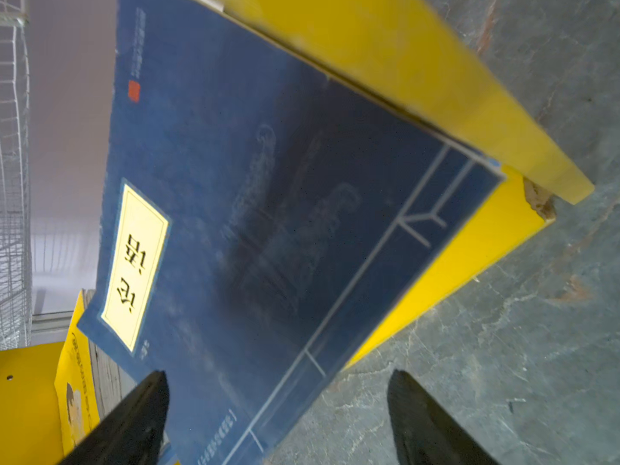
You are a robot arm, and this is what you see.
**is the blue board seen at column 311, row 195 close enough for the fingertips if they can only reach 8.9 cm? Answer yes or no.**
yes

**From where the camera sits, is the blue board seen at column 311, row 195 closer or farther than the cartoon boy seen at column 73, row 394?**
closer

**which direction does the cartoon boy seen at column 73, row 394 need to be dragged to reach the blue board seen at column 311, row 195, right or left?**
right

